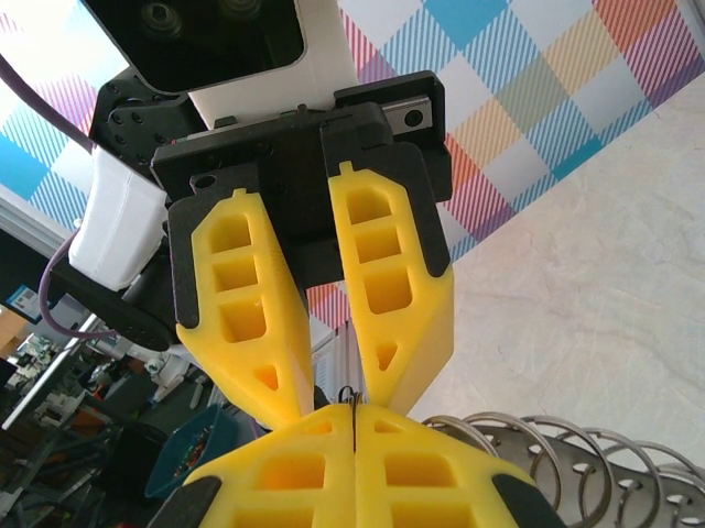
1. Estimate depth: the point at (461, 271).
73.3cm
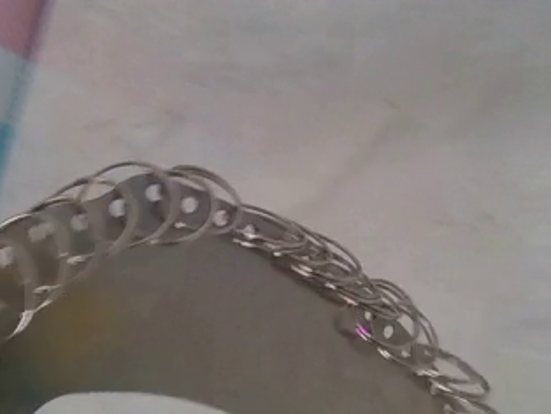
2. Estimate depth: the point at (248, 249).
15.9cm
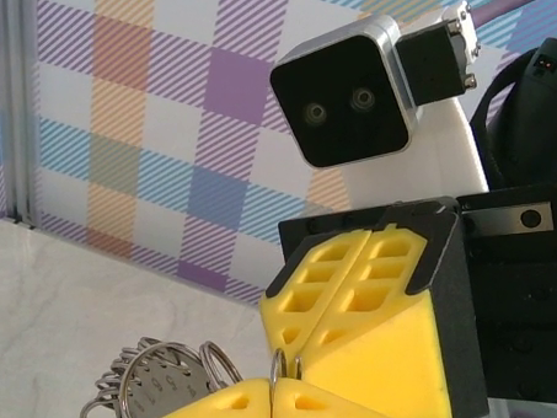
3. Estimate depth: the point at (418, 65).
15.3cm
